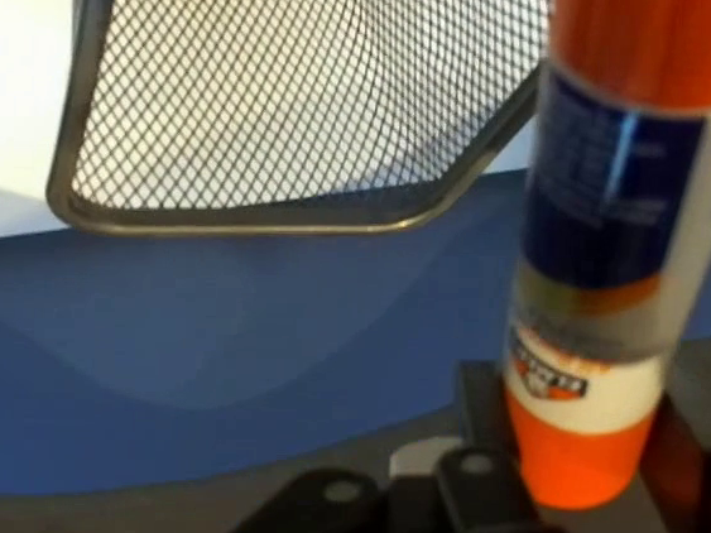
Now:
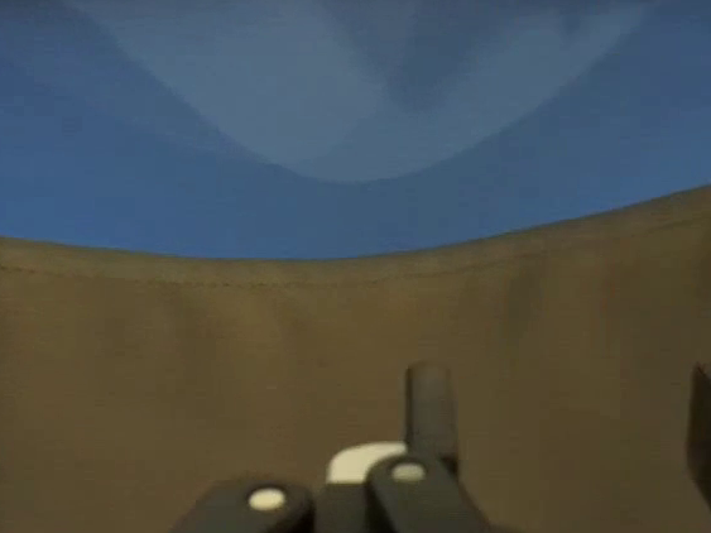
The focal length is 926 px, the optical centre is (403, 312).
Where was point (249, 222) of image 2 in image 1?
[122, 455]
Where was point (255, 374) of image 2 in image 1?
out of view
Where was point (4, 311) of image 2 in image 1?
out of view
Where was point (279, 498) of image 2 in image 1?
on the gripper
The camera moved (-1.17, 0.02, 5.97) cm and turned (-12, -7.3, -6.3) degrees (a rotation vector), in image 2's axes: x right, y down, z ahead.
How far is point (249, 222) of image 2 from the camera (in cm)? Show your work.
Match in image 1: (122, 455)
Lens distortion: small
Corrected for the turn = (122, 455) rotated by (12, 7.3, 6.3) degrees = (245, 235)
Parallax in y = 235 - 222 = 13 px
Pixels from centre = 235 - 312 = -77 px
Depth = (focal length * move down - pixels from centre * move ahead) / parallax = (926 * 0.02 - (-77) * 5.97) / 13 = (18.52 - (-459.69)) / 13 = 478.21 / 13 = 36.8 cm
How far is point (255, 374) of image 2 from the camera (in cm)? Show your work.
Match in image 1: out of view, so can't triangulate
Depth ≈ 26.2 cm
